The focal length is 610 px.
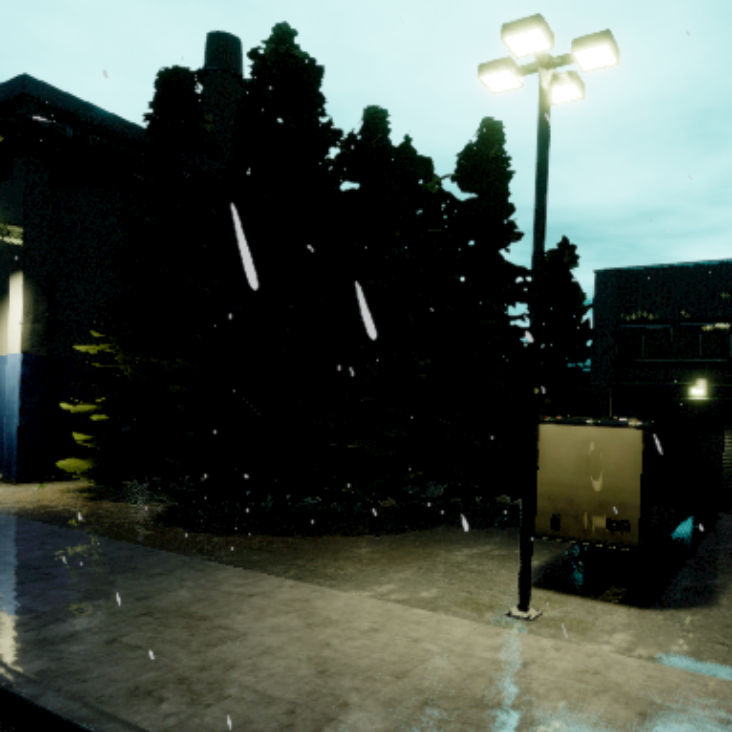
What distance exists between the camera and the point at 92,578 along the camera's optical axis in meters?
12.2

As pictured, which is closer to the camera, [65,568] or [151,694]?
[151,694]

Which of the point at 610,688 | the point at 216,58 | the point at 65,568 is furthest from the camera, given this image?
the point at 216,58

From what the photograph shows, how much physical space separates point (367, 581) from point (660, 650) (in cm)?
590

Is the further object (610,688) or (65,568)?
(65,568)

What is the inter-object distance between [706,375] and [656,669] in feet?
62.4

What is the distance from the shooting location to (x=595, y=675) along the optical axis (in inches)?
295

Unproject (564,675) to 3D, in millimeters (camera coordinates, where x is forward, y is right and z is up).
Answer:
(7524, 2656, -4127)

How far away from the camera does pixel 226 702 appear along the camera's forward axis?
7040mm

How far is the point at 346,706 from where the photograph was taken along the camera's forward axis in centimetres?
686

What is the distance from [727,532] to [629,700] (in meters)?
14.5

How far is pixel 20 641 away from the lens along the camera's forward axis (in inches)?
355

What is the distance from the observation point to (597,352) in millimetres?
26025

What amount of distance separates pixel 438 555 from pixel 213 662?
7764mm

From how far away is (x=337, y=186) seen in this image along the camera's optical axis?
20.7m

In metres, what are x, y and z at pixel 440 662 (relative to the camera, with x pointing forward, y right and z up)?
(8.03, 1.05, -4.09)

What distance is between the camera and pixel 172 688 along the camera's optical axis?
7.42 meters

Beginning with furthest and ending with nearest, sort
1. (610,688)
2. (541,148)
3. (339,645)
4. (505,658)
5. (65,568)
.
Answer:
(65,568), (541,148), (339,645), (505,658), (610,688)

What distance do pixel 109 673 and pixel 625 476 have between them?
8915 mm

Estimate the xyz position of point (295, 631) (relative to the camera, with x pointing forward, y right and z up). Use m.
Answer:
(9.26, -1.02, -4.09)

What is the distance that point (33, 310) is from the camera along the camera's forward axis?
27095mm

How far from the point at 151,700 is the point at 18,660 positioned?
93.3 inches

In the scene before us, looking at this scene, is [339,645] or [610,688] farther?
[339,645]
